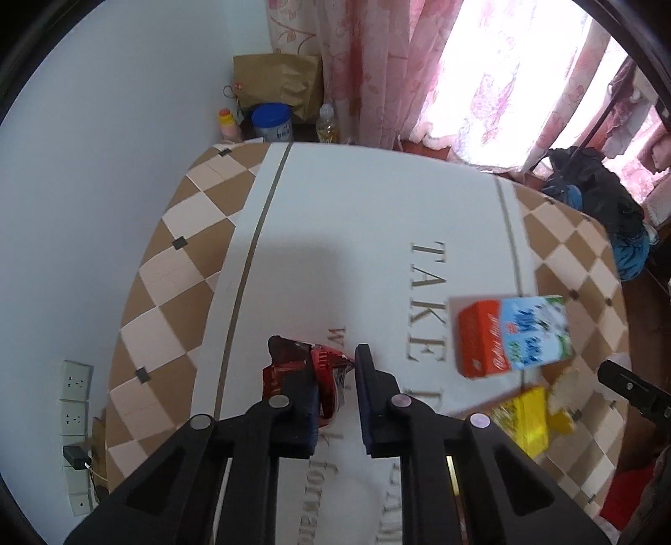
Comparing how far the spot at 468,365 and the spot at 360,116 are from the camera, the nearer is the spot at 468,365.
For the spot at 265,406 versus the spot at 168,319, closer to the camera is the spot at 265,406.
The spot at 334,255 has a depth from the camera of 214 mm.
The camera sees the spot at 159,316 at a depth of 197 mm.
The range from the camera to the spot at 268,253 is 214 mm.
